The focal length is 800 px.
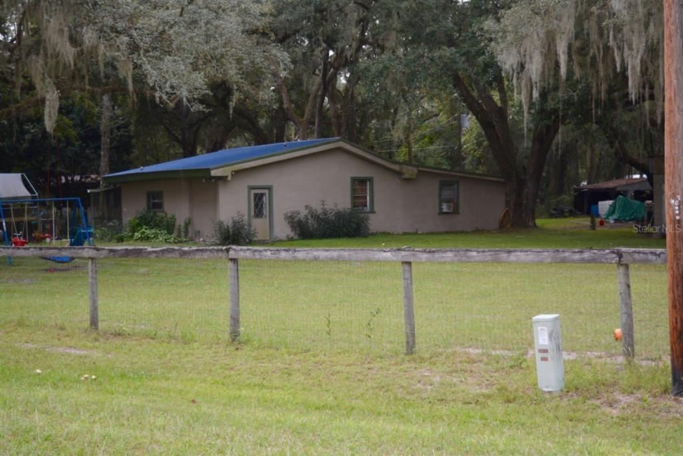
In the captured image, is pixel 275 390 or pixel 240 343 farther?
pixel 240 343

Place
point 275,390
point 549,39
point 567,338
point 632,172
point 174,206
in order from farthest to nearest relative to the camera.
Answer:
point 632,172 → point 174,206 → point 549,39 → point 567,338 → point 275,390

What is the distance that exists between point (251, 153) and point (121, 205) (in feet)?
22.5

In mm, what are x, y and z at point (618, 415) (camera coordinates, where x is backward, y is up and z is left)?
(-5887, -1385, -2048)

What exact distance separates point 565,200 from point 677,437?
47.0 metres

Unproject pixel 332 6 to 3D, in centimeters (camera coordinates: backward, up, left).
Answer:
(-2922, 812, 33)

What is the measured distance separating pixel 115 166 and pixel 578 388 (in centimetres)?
3770

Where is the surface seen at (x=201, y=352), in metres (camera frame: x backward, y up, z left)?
(-8.31, -1.30, 1.46)

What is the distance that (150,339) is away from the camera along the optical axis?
915 centimetres

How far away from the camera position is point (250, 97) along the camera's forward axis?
102 feet

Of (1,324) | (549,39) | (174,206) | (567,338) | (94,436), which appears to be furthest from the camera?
(174,206)

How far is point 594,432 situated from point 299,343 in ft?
12.5

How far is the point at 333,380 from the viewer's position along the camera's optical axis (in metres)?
7.12

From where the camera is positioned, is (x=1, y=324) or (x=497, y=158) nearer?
(x=1, y=324)

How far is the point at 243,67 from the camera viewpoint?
2403cm

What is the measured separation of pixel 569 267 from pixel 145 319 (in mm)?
8078

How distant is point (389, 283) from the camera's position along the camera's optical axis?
44.1 ft

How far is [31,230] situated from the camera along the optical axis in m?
29.8

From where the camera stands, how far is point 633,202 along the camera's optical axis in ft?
126

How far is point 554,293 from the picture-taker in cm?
1189

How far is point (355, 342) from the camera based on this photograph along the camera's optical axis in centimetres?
856

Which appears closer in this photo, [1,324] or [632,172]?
[1,324]

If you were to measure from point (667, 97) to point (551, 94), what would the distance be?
1758 centimetres
